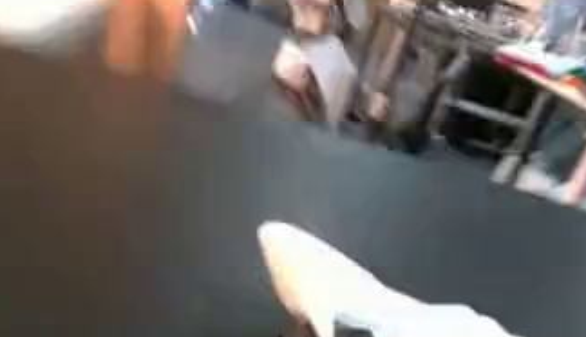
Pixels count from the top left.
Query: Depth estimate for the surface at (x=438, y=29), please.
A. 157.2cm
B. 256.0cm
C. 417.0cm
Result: B
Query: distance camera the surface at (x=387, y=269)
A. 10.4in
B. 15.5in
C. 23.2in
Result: B
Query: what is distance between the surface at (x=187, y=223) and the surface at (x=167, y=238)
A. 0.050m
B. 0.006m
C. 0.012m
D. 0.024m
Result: D
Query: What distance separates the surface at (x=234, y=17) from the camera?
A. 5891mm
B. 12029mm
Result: A
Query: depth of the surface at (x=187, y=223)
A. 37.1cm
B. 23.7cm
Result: A
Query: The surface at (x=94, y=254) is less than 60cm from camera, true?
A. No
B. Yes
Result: B
